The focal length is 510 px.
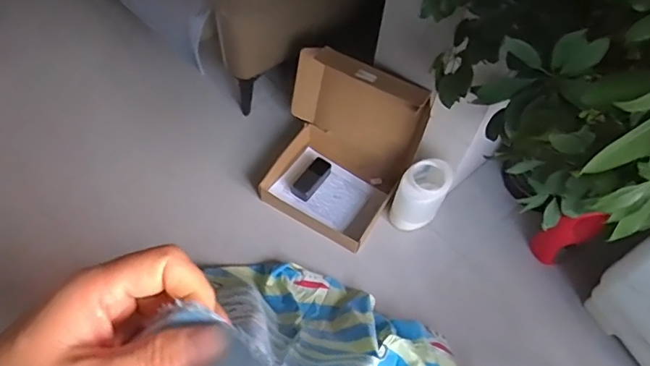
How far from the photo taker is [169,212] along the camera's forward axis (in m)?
1.428

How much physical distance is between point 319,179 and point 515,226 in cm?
56.0

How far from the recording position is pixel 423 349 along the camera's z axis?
1.112m

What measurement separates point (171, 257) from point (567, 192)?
2.228ft

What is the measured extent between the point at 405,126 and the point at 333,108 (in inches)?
9.08

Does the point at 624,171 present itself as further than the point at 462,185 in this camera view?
No

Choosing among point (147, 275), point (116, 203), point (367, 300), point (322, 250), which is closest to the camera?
point (147, 275)

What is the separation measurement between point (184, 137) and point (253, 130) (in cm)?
21.6

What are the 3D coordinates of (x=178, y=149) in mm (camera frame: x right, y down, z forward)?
(-444, -102, 1554)

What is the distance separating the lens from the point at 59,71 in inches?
82.66

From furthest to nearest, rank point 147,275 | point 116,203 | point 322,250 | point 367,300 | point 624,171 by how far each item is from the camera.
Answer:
point 116,203, point 322,250, point 367,300, point 624,171, point 147,275

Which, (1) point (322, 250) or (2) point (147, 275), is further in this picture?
(1) point (322, 250)

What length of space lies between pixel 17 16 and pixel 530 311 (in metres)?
1.919

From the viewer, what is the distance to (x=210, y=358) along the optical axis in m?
0.214

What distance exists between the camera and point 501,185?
1.467 metres

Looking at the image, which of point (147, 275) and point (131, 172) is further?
point (131, 172)

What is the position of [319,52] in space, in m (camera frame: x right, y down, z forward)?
(-0.014, -0.342, 1.344)

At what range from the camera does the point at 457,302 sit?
1.339 m

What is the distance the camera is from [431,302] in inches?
52.80

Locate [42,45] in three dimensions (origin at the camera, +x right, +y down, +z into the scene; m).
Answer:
(-1.114, -0.541, 2.023)

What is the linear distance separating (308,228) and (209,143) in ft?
1.372

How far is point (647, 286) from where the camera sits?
3.560ft

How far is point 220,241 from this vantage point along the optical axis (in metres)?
1.372
